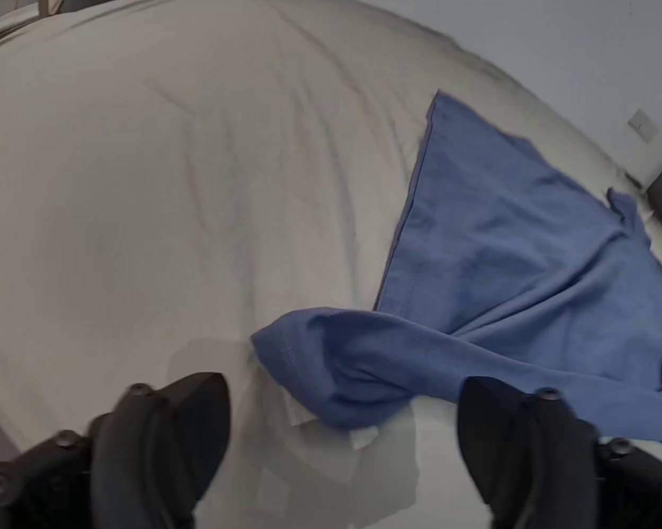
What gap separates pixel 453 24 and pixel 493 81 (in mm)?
491

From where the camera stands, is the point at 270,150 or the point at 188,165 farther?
the point at 270,150

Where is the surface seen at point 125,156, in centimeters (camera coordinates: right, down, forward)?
(-15.7, -7.8, 18.4)

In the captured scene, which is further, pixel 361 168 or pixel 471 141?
pixel 471 141

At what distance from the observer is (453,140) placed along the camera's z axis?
329 mm

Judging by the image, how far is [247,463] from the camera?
11.3 cm

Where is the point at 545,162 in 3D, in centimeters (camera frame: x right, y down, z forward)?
(37.8, -17.4, 42.0)

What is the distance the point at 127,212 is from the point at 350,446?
185 mm

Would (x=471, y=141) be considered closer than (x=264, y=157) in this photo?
No

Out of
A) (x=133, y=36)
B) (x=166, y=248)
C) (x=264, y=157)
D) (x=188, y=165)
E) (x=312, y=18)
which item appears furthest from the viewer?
(x=312, y=18)

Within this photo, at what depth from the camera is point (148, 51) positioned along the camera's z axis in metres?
0.28

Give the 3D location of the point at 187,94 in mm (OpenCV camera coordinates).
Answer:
(-143, -162, 242)

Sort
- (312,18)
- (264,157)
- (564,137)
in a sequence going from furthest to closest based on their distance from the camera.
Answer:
1. (564,137)
2. (312,18)
3. (264,157)

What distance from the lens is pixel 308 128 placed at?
10.09 inches

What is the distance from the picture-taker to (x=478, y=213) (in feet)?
0.82

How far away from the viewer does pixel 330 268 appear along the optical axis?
18.2cm

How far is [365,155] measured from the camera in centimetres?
25.7

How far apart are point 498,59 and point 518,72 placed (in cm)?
10.6

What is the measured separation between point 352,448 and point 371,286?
0.09 m

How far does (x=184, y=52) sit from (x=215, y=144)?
0.22 m

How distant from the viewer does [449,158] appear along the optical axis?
295 mm

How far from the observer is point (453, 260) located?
0.21 m

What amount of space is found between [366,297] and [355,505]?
114 mm
